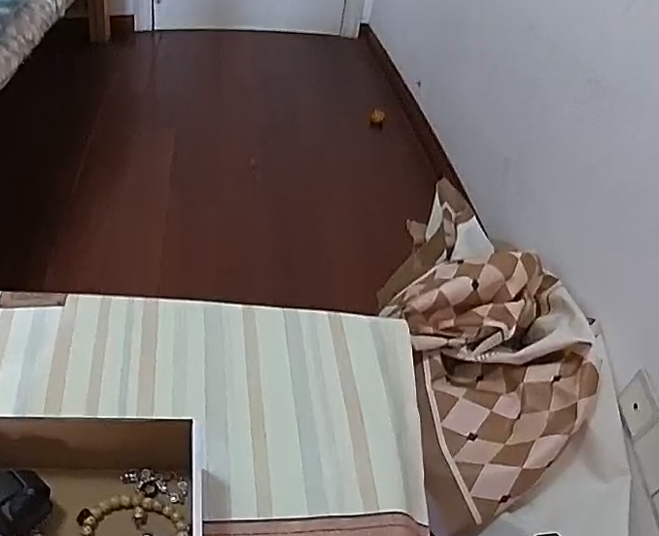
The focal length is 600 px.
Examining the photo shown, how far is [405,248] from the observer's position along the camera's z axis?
4.745 feet

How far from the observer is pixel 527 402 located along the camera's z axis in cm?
84.7

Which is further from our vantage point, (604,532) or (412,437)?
(604,532)

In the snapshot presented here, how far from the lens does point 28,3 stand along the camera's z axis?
122.7 centimetres

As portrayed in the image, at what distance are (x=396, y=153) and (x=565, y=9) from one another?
81.8 cm

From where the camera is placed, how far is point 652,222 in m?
0.812

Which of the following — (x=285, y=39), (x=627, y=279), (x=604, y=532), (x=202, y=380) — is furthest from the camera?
(x=285, y=39)

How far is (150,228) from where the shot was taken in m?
1.365

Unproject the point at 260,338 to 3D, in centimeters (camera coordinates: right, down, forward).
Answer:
(-6.5, 6.7, 56.9)

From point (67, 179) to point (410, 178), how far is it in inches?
36.84

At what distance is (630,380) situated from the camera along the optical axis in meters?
0.840

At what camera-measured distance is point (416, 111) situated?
6.170 ft

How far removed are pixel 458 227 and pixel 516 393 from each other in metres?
0.369

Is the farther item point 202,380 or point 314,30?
point 314,30

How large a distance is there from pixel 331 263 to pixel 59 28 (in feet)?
5.744

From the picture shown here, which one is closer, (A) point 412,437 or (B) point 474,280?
(A) point 412,437

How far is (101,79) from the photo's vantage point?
1.945 m

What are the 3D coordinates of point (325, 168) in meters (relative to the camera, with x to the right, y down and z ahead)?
(-0.009, -0.276, 1.654)

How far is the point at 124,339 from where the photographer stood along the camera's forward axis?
542 millimetres

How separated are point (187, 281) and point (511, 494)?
2.588 ft

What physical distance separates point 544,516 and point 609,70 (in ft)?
2.361

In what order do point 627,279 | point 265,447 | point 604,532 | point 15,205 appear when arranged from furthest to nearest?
point 15,205, point 627,279, point 604,532, point 265,447

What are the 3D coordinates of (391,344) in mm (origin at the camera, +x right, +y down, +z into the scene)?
(62, 75, 592)
